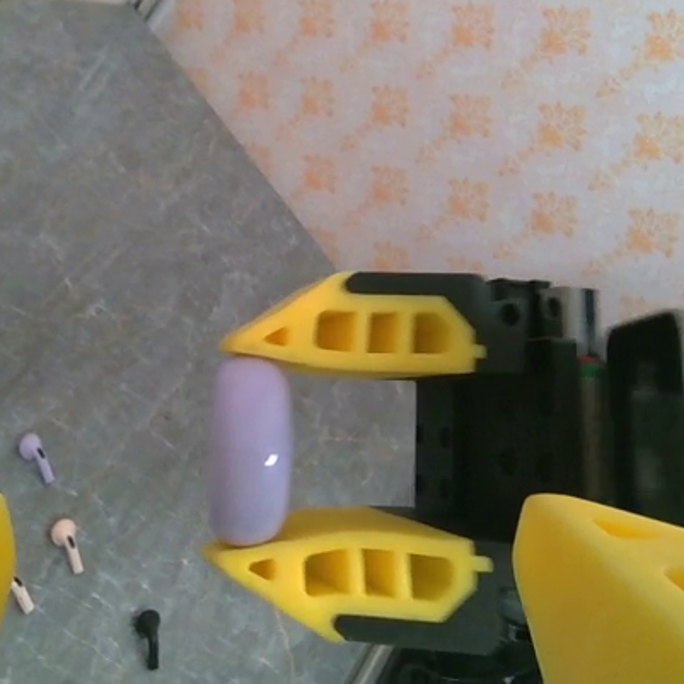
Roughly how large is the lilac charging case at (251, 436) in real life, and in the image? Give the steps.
Real size ≈ 4.4 cm
Opposite edges: (247, 545), (254, 359)
Size in the image = √((254 − 247)² + (545 − 359)²) = 186 px
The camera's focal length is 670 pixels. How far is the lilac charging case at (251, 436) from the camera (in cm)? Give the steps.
Distance from the camera = focal length × real size ÷ size in the image = 670 × 4.4 ÷ 186 = 15.8 cm
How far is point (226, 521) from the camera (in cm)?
16.0
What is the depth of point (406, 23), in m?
0.750
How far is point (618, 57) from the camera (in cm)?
65.2
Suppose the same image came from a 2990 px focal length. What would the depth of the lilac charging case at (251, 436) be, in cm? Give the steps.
Distance from the camera = focal length × real size ÷ size in the image = 2990 × 4.4 ÷ 186 = 70.7 cm
